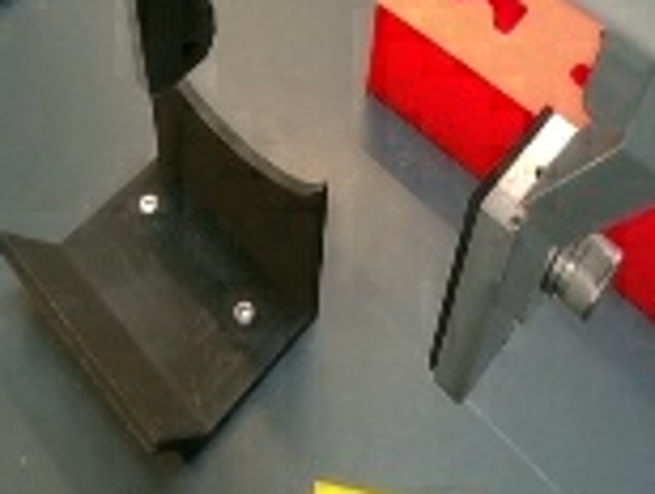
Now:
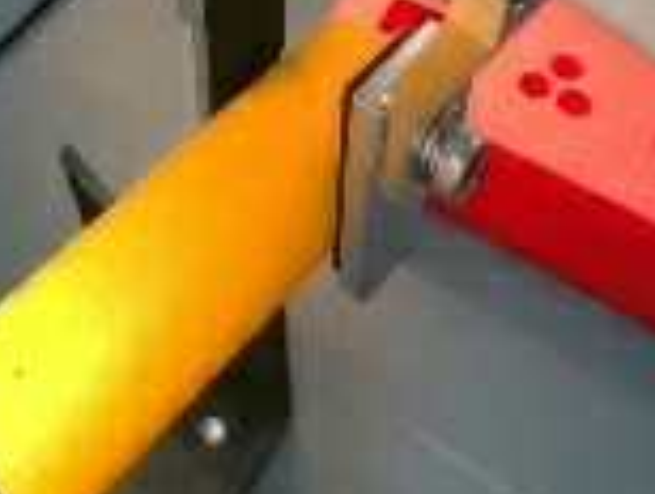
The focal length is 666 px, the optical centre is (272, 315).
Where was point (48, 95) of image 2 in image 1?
out of view
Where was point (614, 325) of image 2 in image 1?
[628, 317]
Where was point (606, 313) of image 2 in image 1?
[621, 304]
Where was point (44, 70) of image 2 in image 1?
out of view
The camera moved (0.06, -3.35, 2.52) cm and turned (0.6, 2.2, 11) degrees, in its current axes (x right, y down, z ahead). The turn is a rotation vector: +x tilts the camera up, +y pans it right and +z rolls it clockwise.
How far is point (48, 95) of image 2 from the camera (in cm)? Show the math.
Match in image 1: out of view, so can't triangulate
Depth ≈ 43.0 cm
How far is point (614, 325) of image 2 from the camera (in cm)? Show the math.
Match in image 1: (628, 317)
Lens distortion: small
Without the rotation = (628, 317) rotated by (-0.6, -2.2, -11) degrees = (590, 260)
Parallax in y = 260 − 325 = -65 px
Pixels from centre = 260 − 315 = -55 px
Depth = (focal length × move down − pixels from centre × move ahead) ÷ parallax = (666 × (-3.35) − (-55) × 2.52) ÷ (-65) = (-2231.1 − (-138.6)) ÷ (-65) = -2092.5 ÷ (-65) = 32.2 cm
